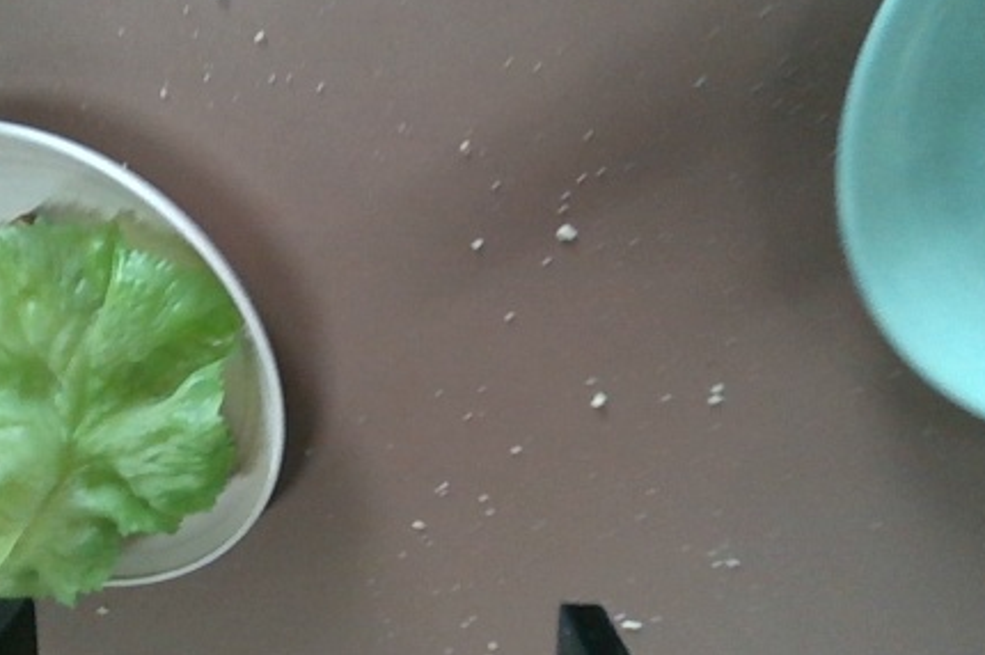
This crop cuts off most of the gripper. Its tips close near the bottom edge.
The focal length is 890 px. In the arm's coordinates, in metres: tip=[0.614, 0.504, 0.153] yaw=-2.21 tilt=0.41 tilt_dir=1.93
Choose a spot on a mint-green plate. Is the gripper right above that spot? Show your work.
Mint-green plate: at (967, 115)
Where the gripper would land: (434, 278)
Gap right in the picture ≈ 0.144 m
Gap up in the picture ≈ 0.066 m
Picture right, in the arm's axes = (cos(yaw), sin(yaw)) = (cos(-2.21), sin(-2.21)) = (-0.597, -0.803)
Picture up, in the arm's axes = (-sin(yaw), cos(yaw)) = (0.803, -0.597)
Move = gap right · picture right + gap up · picture up = 0.144 · (-0.597, -0.803) + 0.066 · (0.803, -0.597) = (-0.033, -0.155) m
Goal = tip + move = (0.614, 0.504) + (-0.033, -0.155) = (0.581, 0.349) m
Length of the move = √((-0.033)² + (-0.155)²) = 0.158 m
Lined up (within 0.02 m)? 0.158 ≥ 0.02, so no
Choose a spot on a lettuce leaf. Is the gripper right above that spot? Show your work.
Lettuce leaf: at (62, 406)
Where the gripper would land: (434, 278)
Gap right in the picture ≈ -0.117 m
Gap up in the picture ≈ -0.034 m
Picture right, in the arm's axes = (cos(yaw), sin(yaw)) = (cos(-2.21), sin(-2.21)) = (-0.597, -0.803)
Picture up, in the arm's axes = (-sin(yaw), cos(yaw)) = (0.803, -0.597)
Move = gap right · picture right + gap up · picture up = -0.117 · (-0.597, -0.803) + (-0.034) · (0.803, -0.597) = (0.043, 0.114) m
Goal = tip + move = (0.614, 0.504) + (0.043, 0.114) = (0.657, 0.618) m
Length of the move = √(0.043² + 0.114²) = 0.122 m
Lined up (within 0.02 m)? 0.122 ≥ 0.02, so no
